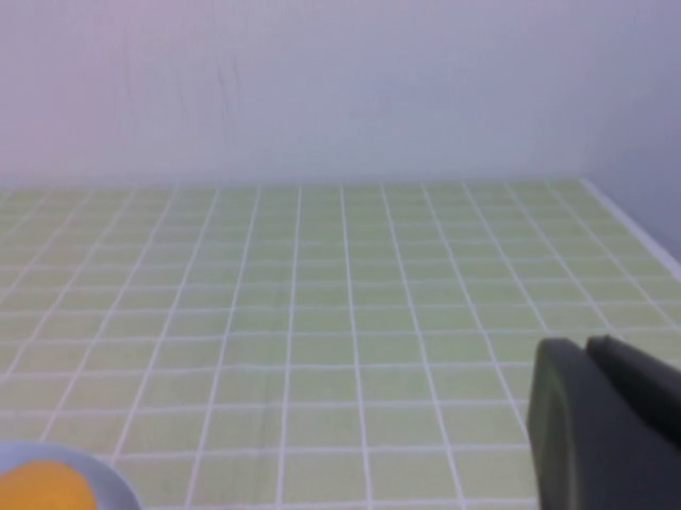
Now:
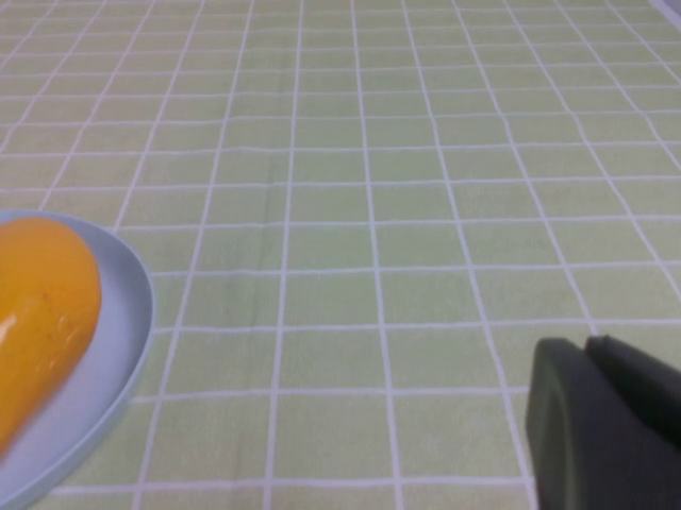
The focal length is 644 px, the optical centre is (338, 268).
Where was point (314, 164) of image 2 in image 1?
[309, 381]
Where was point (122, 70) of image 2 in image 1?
[131, 285]
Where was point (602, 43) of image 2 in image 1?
[572, 256]
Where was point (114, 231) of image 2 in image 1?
[112, 461]
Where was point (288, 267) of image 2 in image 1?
[283, 498]
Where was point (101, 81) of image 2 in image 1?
[111, 296]
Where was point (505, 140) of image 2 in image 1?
[489, 356]
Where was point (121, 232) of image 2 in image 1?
[120, 460]
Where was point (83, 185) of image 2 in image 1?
[87, 408]
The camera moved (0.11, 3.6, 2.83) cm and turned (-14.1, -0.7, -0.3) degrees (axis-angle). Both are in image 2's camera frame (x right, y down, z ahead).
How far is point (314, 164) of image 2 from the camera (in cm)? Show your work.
Match in image 1: (309, 381)
Lens distortion: small
Corrected for the turn = (309, 381) rotated by (14.1, 0.7, 0.3) degrees = (317, 221)
Shift in y = 221 - 164 = 57 px
Pixels from centre = 221 - 268 = -47 px
Depth = (focal length × move down - pixels from centre × move ahead) / shift = (644 × 3.6 - (-47) × 2.83) / 57 = (2318.4 - (-133.01)) / 57 = 2451.41 / 57 = 43.0 cm
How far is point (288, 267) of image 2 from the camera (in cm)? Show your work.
Match in image 1: (283, 498)
Lens distortion: small
Corrected for the turn = (283, 498) rotated by (14.1, 0.7, 0.3) degrees = (293, 330)
Shift in y = 330 - 267 = 63 px
Pixels from centre = 330 - 268 = 62 px
Depth = (focal length × move down - pixels from centre × move ahead) / shift = (644 × 3.6 - 62 × 2.83) / 63 = (2318.4 - 175.46) / 63 = 2142.94 / 63 = 34.0 cm
